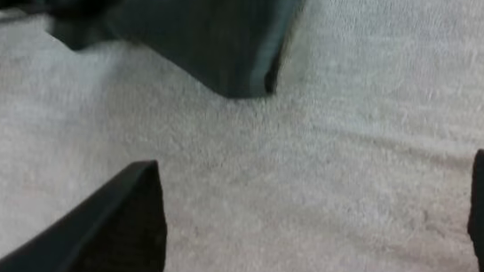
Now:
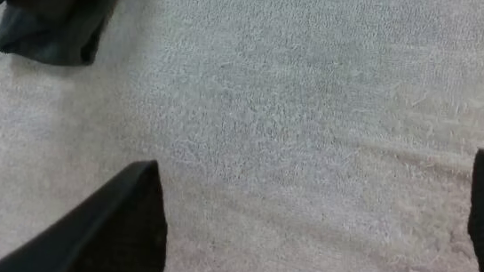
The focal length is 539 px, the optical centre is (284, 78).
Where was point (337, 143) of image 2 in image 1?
[316, 131]
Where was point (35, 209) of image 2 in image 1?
[20, 202]
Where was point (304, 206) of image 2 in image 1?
[285, 191]
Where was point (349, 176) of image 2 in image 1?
[328, 162]
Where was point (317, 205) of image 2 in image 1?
[297, 190]
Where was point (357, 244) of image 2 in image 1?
[336, 225]
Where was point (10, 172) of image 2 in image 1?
out of view
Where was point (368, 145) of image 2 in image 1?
[346, 131]
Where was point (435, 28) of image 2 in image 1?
[409, 20]
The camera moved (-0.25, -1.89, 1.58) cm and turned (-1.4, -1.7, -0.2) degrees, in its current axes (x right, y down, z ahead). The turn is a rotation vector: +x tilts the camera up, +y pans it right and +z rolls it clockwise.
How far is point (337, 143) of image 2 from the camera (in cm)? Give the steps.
Match in image 1: (316, 131)
Lens distortion: small
Corrected for the turn = (316, 131) rotated by (1.4, 1.7, 0.2) degrees = (332, 118)
Parallax in y = 118 - 143 = -25 px
Pixels from centre = 118 - 78 = 40 px
Depth = (focal length * move down - pixels from centre * move ahead) / parallax = (539 * (-1.89) - 40 * 1.58) / (-25) = (-1018.71 - 63.2) / (-25) = -1081.91 / (-25) = 43.3 cm
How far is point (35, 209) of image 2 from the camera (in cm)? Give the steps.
Match in image 1: (20, 202)
Lens distortion: small
Corrected for the turn = (20, 202) rotated by (1.4, 1.7, 0.2) degrees = (40, 186)
Parallax in y = 186 - 209 = -23 px
Pixels from centre = 186 - 78 = 108 px
Depth = (focal length * move down - pixels from centre * move ahead) / parallax = (539 * (-1.89) - 108 * 1.58) / (-23) = (-1018.71 - 170.64) / (-23) = -1189.35 / (-23) = 51.7 cm
